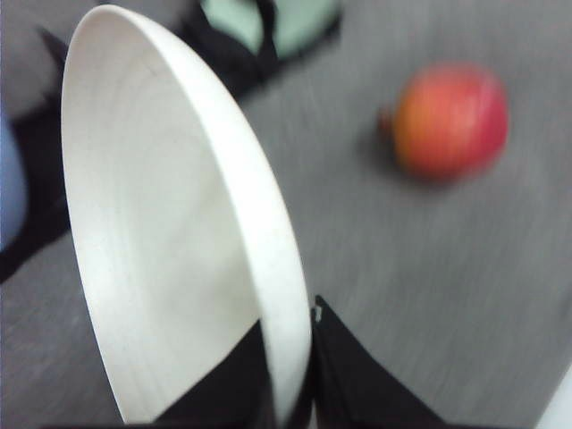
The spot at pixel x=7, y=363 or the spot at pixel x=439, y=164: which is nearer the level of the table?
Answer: The spot at pixel x=7, y=363
